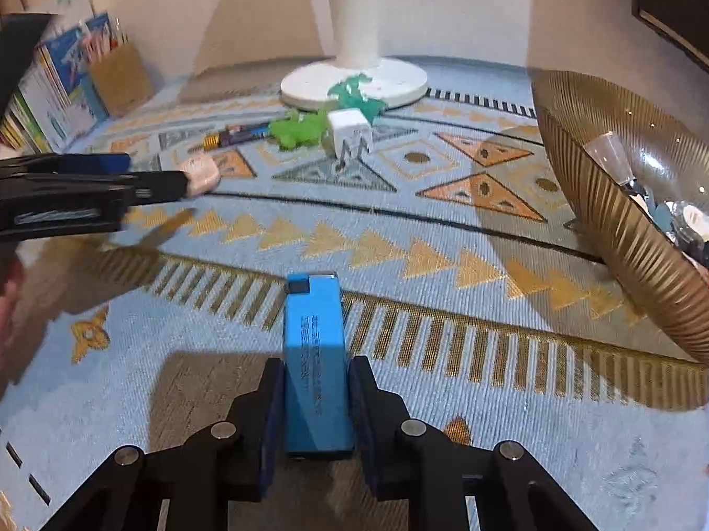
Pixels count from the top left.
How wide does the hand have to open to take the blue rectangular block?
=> 23 mm
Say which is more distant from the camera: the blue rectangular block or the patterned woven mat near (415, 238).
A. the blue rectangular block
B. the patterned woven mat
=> B
